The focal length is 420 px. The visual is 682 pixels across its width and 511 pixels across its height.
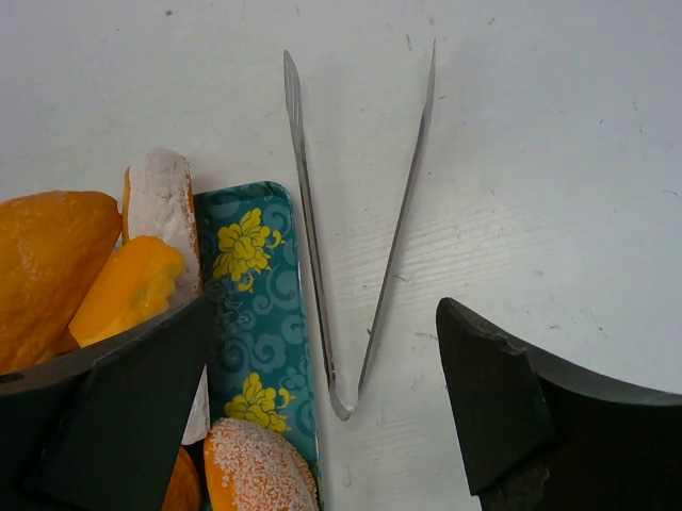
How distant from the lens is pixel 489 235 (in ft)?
0.98

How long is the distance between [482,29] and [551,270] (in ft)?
0.63

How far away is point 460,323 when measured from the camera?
0.12 m

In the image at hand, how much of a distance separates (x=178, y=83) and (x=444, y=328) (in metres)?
0.35

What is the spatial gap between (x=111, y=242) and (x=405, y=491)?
0.840ft

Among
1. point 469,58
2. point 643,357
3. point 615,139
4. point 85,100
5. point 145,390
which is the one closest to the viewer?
point 145,390

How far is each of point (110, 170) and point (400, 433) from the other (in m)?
0.34

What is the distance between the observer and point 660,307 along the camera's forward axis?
26.8cm

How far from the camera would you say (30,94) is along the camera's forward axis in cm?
41.2

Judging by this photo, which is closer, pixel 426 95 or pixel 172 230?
pixel 172 230

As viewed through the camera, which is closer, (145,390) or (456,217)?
(145,390)

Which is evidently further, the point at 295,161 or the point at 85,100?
the point at 85,100

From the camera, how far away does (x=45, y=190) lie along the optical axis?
1.283 ft

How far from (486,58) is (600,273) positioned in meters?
0.18

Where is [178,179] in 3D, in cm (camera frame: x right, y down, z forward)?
(-11.3, -5.7, 28.9)

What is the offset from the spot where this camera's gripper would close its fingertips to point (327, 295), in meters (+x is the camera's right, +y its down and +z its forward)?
(-0.004, 0.009, 0.169)

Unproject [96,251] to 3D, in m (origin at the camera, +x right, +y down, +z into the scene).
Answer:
(-0.146, -0.006, 0.246)

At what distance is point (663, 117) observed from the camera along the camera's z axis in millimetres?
283

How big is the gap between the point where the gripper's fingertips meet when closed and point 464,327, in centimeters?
5.1

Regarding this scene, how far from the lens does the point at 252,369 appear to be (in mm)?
318

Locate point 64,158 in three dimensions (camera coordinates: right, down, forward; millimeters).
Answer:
(-263, -98, 391)

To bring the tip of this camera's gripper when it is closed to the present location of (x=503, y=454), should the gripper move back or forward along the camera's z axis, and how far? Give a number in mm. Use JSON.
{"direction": "back", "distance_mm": 59}

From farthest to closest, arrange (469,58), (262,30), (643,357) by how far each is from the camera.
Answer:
(262,30) > (469,58) > (643,357)

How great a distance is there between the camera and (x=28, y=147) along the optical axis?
40.3 cm

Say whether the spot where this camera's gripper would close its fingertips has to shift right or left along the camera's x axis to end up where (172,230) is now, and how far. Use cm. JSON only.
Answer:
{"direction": "left", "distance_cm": 10.5}

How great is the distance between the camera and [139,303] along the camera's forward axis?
0.21m

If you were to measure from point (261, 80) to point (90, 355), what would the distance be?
0.32m
